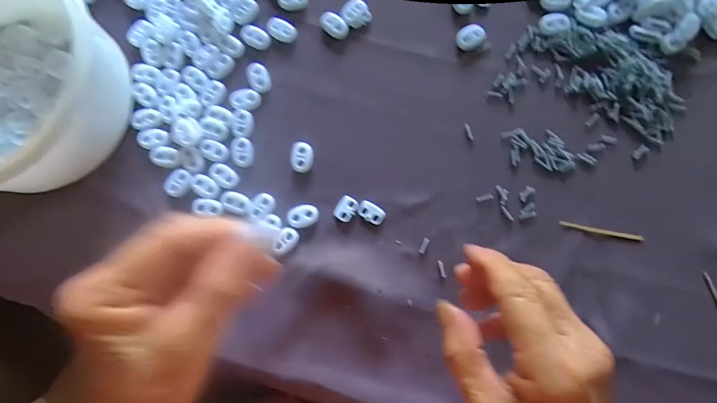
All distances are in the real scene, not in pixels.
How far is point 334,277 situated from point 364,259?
2.5 centimetres

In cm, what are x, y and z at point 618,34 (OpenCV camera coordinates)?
(20.1, -12.9, 30.2)

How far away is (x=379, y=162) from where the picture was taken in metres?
0.306

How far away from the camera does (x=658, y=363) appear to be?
0.277 meters

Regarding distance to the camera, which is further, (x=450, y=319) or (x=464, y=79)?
(x=464, y=79)

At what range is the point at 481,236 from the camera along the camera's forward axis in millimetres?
290

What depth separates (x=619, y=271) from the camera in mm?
282

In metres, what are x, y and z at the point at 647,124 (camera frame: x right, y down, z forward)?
(0.218, -0.058, 0.294)

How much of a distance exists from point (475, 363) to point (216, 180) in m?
0.219

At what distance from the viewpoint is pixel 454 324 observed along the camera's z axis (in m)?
0.208

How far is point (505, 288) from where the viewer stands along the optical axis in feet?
0.646

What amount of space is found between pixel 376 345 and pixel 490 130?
184mm

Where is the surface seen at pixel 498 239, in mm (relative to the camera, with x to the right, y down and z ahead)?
(104, 28, 289)

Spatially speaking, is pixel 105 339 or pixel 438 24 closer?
pixel 105 339

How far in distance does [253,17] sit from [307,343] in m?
0.260

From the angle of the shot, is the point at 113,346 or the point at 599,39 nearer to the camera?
the point at 113,346

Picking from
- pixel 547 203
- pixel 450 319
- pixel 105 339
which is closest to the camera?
pixel 105 339

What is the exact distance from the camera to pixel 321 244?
29.3 cm

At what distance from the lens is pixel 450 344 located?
206mm

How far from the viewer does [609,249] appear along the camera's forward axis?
0.287 meters

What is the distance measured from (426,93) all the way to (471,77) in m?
0.037

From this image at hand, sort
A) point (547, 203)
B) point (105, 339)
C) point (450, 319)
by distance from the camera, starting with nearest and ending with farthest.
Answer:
point (105, 339), point (450, 319), point (547, 203)

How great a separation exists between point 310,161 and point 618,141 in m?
0.233
